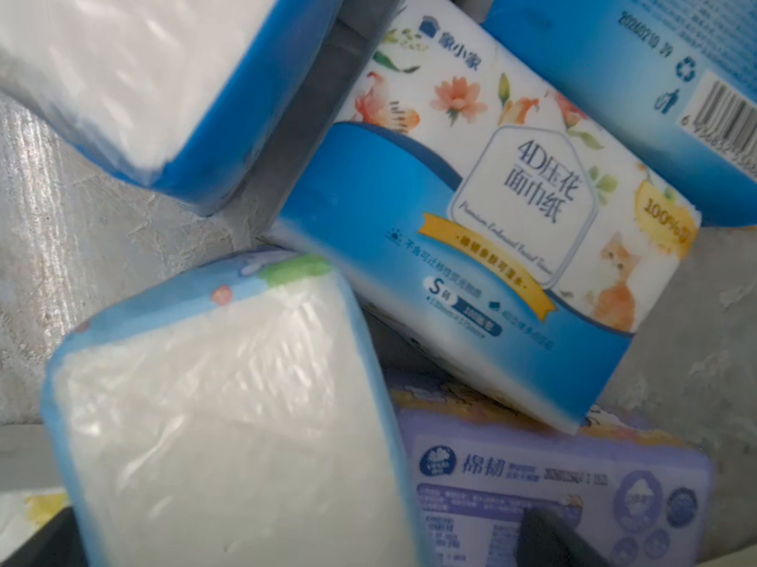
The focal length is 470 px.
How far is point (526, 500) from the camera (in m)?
0.17
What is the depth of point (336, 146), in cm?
14.6
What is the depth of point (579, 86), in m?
0.16
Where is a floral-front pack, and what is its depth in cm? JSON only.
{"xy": [486, 193], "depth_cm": 15.1}
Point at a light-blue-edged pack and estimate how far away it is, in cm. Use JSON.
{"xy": [254, 485], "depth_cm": 7.5}
